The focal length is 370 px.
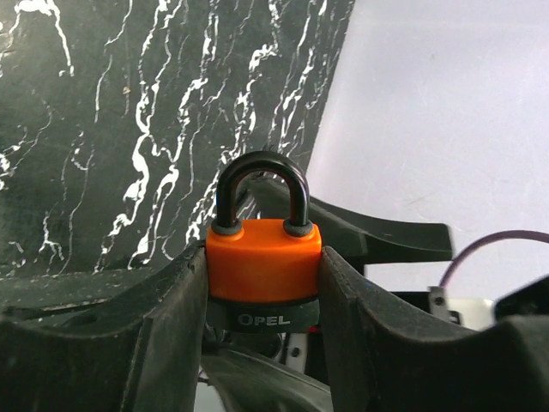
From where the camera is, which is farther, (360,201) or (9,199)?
(360,201)

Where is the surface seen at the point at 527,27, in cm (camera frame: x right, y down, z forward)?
(38.6, -27.3, 56.8)

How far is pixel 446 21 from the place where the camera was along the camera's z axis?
62.2 centimetres

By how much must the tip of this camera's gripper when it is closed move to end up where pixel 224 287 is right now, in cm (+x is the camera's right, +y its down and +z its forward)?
(-1.4, 1.0, -1.4)

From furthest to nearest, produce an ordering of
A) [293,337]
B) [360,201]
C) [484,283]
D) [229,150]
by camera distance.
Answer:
[360,201], [484,283], [229,150], [293,337]

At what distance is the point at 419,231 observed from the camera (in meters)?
0.216

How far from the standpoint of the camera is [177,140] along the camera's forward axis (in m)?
0.377

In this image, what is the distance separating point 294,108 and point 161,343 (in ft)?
1.733

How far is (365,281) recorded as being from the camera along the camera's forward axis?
0.338ft

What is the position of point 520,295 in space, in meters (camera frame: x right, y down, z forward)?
(0.132, 0.048, 0.199)

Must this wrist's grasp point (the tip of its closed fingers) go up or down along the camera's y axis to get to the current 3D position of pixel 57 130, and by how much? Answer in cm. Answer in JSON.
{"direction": "up", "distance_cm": 7.4}

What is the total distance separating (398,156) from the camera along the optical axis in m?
0.633

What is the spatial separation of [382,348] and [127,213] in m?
0.322

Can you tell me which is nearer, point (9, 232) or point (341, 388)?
point (341, 388)

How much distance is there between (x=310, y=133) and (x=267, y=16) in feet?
0.762

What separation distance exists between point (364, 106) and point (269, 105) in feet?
0.771

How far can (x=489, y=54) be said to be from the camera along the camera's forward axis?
1.925ft

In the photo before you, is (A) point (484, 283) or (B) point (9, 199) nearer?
(B) point (9, 199)

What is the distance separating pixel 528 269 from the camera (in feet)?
1.762

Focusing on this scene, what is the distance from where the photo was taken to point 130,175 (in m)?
0.336

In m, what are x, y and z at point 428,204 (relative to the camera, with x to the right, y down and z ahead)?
(0.250, -0.002, 0.606)

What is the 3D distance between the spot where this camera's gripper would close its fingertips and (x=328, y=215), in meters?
0.062

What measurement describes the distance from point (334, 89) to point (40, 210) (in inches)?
21.32

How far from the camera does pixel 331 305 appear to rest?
4.49 inches

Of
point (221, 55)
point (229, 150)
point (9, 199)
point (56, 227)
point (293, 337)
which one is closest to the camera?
point (293, 337)

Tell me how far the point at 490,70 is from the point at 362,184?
10.40 inches

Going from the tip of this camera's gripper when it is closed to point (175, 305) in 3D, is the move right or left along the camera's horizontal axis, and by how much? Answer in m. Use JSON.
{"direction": "left", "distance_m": 0.020}
